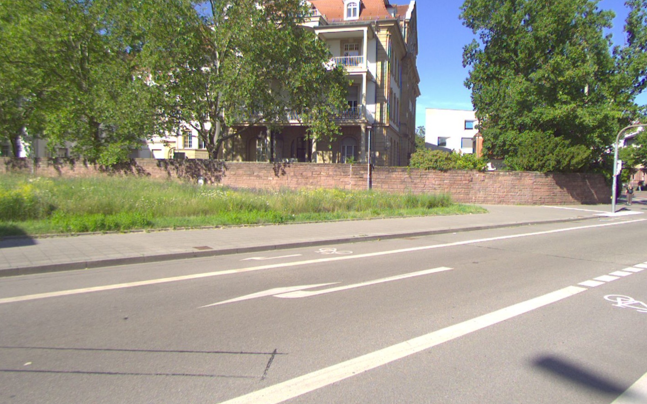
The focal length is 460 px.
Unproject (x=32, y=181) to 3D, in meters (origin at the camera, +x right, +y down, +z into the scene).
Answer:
(-9.25, -0.63, 14.48)

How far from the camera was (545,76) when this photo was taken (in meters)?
32.0

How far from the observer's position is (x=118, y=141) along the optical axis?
34.1 meters

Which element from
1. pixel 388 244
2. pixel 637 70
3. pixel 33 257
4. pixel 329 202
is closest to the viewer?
pixel 33 257

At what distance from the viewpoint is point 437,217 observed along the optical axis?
17957 mm

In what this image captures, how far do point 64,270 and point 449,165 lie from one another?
2587 cm

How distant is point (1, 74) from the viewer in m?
33.5

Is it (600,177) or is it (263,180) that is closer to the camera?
(263,180)

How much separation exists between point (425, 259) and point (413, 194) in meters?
15.6

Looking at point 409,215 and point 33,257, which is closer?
point 33,257

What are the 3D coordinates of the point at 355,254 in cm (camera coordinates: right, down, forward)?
(70, 109, 993)

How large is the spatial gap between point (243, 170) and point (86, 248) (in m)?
23.0

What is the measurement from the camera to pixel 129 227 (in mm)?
11449

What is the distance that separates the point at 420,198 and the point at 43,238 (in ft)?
52.1

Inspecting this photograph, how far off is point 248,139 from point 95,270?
3876 centimetres

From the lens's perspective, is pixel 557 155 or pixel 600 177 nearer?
pixel 557 155

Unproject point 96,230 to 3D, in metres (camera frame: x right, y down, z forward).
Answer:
(-5.40, 0.65, 10.90)

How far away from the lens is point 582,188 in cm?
3416

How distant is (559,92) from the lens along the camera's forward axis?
107 feet

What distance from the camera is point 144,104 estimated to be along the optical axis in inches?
1143

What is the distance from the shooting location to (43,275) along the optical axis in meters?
7.35

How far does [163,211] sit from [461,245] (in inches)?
338

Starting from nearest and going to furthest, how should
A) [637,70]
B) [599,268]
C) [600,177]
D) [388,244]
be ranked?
[599,268]
[388,244]
[637,70]
[600,177]
